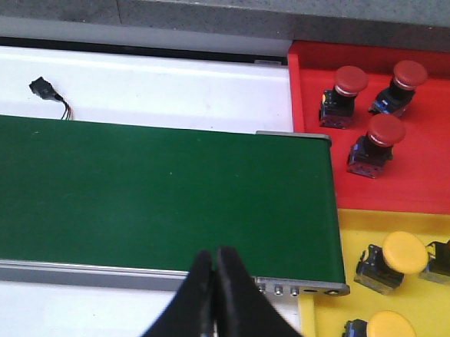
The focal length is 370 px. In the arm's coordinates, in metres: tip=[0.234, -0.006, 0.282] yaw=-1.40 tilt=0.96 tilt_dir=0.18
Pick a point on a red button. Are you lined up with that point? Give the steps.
Red button: pixel (386, 128)
Going straight down, the gripper lands: below the picture
Gap right in the picture ≈ 0.175 m
Gap up in the picture ≈ 0.215 m
Picture right, in the arm's axes = (cos(yaw), sin(yaw)) = (cos(-1.40), sin(-1.40)) = (0.170, -0.985)
Picture up, in the arm's axes = (-sin(yaw), cos(yaw)) = (0.985, 0.170)
Move = gap right * picture right + gap up * picture up = 0.175 * (0.170, -0.985) + 0.215 * (0.985, 0.170) = (0.242, -0.136) m
Target = tip + move = (0.234, -0.006) + (0.242, -0.136) = (0.476, -0.142) m
Length of the move = sqrt(0.242^2 + (-0.136)^2) = 0.278 m
Lined up (within 0.02 m)? 0.278 >= 0.02, so no
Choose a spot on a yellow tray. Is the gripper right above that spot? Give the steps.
Yellow tray: pixel (431, 305)
Going straight down, the gripper lands: below the picture
Gap right in the picture ≈ 0.205 m
Gap up in the picture ≈ 0.060 m
Picture right, in the arm's axes = (cos(yaw), sin(yaw)) = (cos(-1.40), sin(-1.40)) = (0.170, -0.985)
Picture up, in the arm's axes = (-sin(yaw), cos(yaw)) = (0.985, 0.170)
Move = gap right * picture right + gap up * picture up = 0.205 * (0.170, -0.985) + 0.060 * (0.985, 0.170) = (0.094, -0.192) m
Target = tip + move = (0.234, -0.006) + (0.094, -0.192) = (0.328, -0.198) m
Length of the move = sqrt(0.094^2 + (-0.192)^2) = 0.214 m
Lined up (within 0.02 m)? 0.214 >= 0.02, so no
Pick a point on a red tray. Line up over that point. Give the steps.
Red tray: pixel (420, 182)
Going straight down, the gripper lands: below the picture
Gap right in the picture ≈ 0.237 m
Gap up in the picture ≈ 0.200 m
Picture right, in the arm's axes = (cos(yaw), sin(yaw)) = (cos(-1.40), sin(-1.40)) = (0.170, -0.985)
Picture up, in the arm's axes = (-sin(yaw), cos(yaw)) = (0.985, 0.170)
Move = gap right * picture right + gap up * picture up = 0.237 * (0.170, -0.985) + 0.200 * (0.985, 0.170) = (0.237, -0.199) m
Target = tip + move = (0.234, -0.006) + (0.237, -0.199) = (0.471, -0.205) m
Length of the move = sqrt(0.237^2 + (-0.199)^2) = 0.309 m
Lined up before the move (within 0.02 m)? 0.309 >= 0.02, so no
